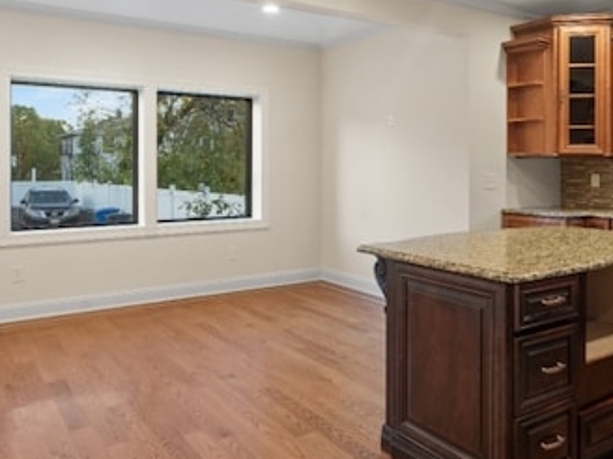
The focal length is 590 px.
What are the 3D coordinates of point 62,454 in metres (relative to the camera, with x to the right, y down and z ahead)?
(-1.10, 1.01, 2.80)

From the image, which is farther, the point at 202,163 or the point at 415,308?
the point at 202,163

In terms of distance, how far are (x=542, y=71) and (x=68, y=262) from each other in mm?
4391

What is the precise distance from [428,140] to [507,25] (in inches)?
47.3

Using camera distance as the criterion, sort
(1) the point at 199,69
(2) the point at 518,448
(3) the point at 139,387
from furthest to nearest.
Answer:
(1) the point at 199,69, (3) the point at 139,387, (2) the point at 518,448

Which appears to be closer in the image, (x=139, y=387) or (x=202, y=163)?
(x=139, y=387)

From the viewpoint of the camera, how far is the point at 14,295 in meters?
5.06

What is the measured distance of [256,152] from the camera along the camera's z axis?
20.8ft

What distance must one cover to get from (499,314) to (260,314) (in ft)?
10.9

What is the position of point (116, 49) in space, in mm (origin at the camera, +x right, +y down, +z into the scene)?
(-1731, -1658, 5344)

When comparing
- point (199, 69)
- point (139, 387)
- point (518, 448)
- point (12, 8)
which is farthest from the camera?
point (199, 69)

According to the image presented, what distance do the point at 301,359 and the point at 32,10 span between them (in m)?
3.64

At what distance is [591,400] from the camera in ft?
7.98

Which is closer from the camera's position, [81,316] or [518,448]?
[518,448]

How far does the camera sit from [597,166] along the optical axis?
16.7 ft

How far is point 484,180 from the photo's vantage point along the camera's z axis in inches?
194

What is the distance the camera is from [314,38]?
6098 millimetres

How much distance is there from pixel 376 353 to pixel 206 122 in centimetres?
316

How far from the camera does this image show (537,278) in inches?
81.2

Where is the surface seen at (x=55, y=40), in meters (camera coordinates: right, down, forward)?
(-2.16, -1.64, 5.05)

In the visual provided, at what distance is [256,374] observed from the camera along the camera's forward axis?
3.79 m

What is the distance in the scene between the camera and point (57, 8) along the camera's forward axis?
4.93 metres

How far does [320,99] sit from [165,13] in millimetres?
2082
